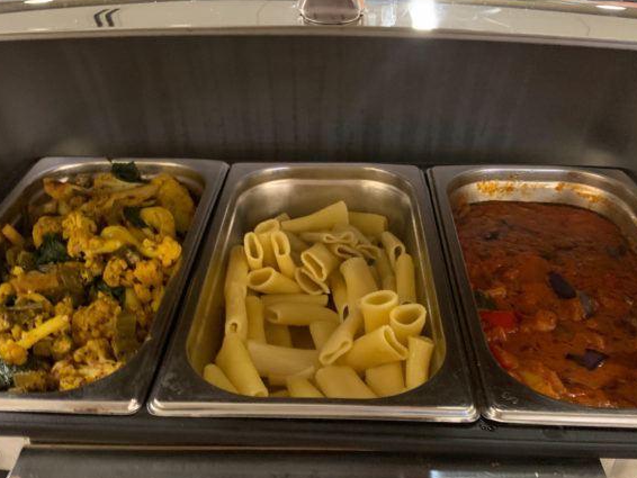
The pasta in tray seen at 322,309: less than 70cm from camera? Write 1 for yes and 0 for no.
1
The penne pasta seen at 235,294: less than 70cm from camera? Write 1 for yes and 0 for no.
1
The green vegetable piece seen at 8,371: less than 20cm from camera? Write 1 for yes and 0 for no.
0
